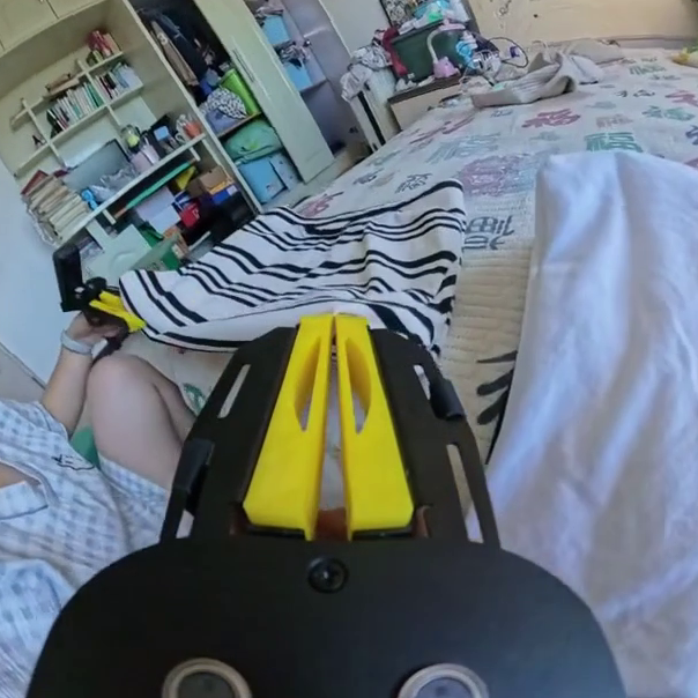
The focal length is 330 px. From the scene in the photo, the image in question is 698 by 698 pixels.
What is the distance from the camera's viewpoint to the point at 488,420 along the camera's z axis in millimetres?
183

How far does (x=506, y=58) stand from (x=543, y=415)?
1653 millimetres

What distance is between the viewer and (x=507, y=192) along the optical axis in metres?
0.34

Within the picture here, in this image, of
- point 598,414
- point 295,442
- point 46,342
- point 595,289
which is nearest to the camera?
point 295,442

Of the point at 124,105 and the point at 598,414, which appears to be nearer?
the point at 598,414

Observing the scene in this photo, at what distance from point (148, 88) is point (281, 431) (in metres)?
2.63

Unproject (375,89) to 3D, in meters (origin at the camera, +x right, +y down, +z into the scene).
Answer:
(0.172, -1.464, 1.490)

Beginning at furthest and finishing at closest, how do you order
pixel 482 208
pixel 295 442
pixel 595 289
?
pixel 482 208, pixel 595 289, pixel 295 442

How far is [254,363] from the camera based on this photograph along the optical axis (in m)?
0.09

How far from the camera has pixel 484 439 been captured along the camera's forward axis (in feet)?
0.58

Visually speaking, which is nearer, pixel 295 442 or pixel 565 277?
pixel 295 442

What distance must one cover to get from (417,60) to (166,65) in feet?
4.91

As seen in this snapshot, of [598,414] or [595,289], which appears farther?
[595,289]

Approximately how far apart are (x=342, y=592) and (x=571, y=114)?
729mm

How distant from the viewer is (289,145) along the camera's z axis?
1966 mm

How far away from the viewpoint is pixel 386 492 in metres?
0.07

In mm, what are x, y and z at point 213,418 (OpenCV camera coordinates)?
(-34, 18, 77)

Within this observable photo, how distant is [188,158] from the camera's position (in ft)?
5.56

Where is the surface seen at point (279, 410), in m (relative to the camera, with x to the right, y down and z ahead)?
(-0.018, 0.016, 0.081)

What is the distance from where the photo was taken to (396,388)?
8.7cm

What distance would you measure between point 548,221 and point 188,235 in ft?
7.68

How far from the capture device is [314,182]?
7.241 ft

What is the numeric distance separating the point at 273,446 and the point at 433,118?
43.52 inches
